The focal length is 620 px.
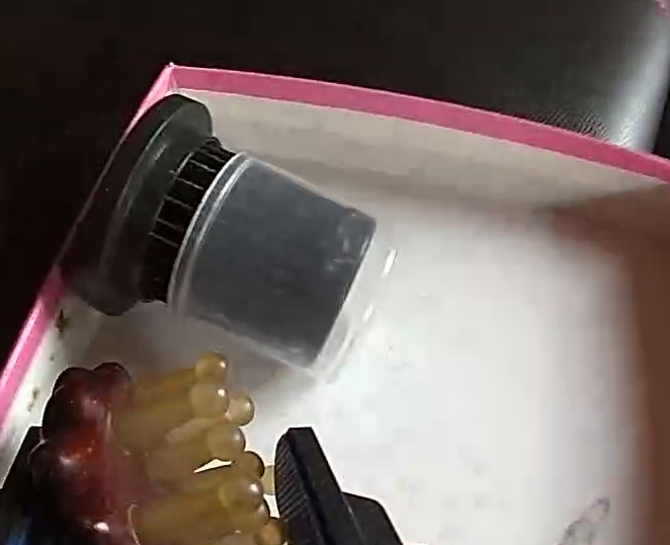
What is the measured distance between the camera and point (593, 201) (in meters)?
0.20

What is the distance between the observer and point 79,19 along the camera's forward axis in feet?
0.85

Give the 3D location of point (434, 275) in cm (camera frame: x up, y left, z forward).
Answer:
(-0.1, -3.0, 18.5)

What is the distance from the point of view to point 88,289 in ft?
0.44

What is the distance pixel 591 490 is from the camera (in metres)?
0.15

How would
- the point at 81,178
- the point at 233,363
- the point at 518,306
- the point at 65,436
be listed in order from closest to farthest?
the point at 65,436
the point at 233,363
the point at 518,306
the point at 81,178

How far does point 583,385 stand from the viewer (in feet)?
0.56

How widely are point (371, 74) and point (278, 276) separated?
0.14 meters

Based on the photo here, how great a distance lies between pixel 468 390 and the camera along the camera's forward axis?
0.17 meters

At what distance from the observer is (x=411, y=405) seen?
16.1cm

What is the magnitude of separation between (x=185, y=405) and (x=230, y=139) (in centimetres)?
12.0

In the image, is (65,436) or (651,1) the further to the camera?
(651,1)

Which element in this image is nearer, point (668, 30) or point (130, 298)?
point (130, 298)

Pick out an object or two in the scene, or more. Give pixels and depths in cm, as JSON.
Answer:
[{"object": "brown wooden massager", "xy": [122, 522], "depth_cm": 8.4}, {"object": "black cap", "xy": [264, 268], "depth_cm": 13.4}]

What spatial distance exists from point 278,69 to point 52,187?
10.4 cm

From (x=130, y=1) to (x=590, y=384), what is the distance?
25.6cm

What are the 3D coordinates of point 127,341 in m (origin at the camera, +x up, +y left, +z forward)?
(-0.019, 0.056, 0.160)

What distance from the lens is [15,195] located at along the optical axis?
196 mm
